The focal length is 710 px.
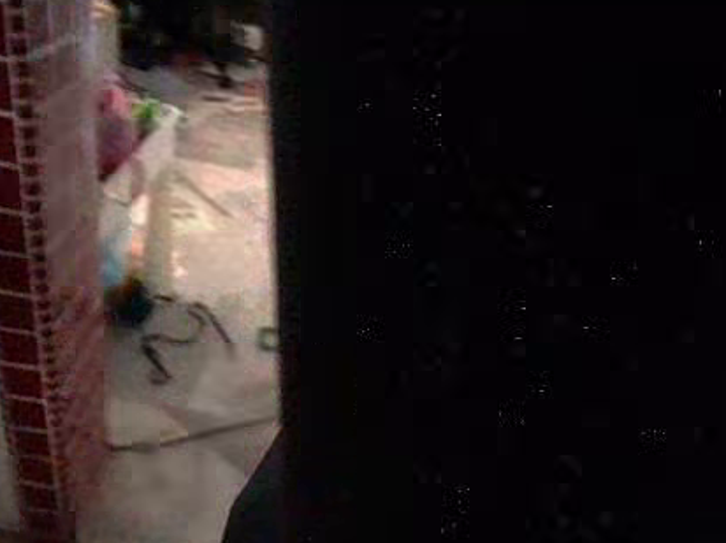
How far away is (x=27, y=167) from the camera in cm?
59.7

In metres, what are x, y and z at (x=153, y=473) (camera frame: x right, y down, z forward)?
(-0.288, 0.279, 0.974)

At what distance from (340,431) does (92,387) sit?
865mm

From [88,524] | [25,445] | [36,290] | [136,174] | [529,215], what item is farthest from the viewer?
[136,174]

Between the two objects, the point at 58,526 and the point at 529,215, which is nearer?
the point at 529,215

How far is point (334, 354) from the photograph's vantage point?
61 mm

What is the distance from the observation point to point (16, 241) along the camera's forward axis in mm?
627

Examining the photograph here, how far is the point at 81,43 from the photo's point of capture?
658mm

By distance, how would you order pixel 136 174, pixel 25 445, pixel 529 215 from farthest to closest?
pixel 136 174, pixel 25 445, pixel 529 215

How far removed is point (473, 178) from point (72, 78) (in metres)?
0.674

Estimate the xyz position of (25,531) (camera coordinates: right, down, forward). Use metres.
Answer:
(-0.397, 0.306, 0.826)

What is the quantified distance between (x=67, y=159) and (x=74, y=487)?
401 mm

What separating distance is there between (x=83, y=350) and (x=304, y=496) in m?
0.797

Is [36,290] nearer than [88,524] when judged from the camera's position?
Yes

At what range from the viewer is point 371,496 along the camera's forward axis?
2.56 inches

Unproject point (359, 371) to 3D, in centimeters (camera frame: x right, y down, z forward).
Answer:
(0.0, 0.9, 6.1)

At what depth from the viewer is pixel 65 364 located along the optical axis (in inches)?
29.59

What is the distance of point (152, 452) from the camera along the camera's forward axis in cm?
100.6

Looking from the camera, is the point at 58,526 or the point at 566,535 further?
the point at 58,526

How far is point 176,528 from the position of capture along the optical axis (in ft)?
2.960

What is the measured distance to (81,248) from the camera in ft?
2.420

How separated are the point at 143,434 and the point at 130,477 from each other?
0.086 m

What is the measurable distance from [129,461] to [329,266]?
1.016 metres
